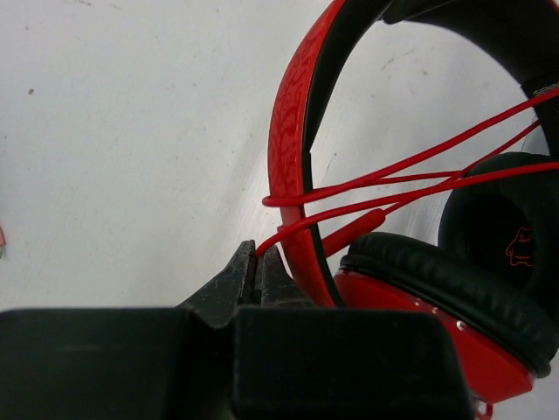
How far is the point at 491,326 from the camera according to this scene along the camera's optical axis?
123 mm

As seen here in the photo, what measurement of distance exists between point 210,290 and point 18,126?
0.39 m

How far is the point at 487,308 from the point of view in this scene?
124mm

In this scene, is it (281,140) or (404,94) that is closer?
(281,140)

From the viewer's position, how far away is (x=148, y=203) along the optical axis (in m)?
0.34

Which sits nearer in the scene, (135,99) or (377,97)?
(377,97)

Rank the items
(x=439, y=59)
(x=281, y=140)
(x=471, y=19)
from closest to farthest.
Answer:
1. (x=281, y=140)
2. (x=471, y=19)
3. (x=439, y=59)

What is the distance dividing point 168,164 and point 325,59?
255 mm

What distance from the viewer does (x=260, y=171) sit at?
333mm

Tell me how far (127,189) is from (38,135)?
119mm

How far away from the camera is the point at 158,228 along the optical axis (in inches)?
13.28

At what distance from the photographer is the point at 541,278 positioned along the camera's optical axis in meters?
0.15

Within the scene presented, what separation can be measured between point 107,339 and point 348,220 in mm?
297

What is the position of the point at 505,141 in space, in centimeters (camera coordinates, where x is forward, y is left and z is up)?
(31.3, -21.4, 6.6)

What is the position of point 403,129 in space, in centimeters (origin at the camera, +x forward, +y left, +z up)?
(32.3, -12.4, 8.0)

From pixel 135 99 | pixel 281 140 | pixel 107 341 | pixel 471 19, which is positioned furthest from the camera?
pixel 135 99

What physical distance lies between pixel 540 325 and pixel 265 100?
28.4 centimetres

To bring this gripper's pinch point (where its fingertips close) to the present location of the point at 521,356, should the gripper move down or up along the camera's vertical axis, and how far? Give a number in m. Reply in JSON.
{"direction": "down", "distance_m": 0.036}

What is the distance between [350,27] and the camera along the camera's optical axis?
0.408ft

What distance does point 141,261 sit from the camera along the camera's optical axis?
33.6cm

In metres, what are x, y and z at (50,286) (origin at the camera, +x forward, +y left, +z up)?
(0.342, 0.225, -0.074)

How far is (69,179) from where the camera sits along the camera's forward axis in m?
0.35

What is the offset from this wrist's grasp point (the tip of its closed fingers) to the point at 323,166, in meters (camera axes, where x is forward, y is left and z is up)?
(0.178, -0.054, 0.061)

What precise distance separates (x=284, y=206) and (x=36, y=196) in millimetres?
341

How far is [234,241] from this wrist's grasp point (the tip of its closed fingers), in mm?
183

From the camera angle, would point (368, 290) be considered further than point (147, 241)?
No

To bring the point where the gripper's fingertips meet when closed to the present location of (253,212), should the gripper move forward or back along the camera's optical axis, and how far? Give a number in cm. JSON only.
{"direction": "forward", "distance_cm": 18.0}
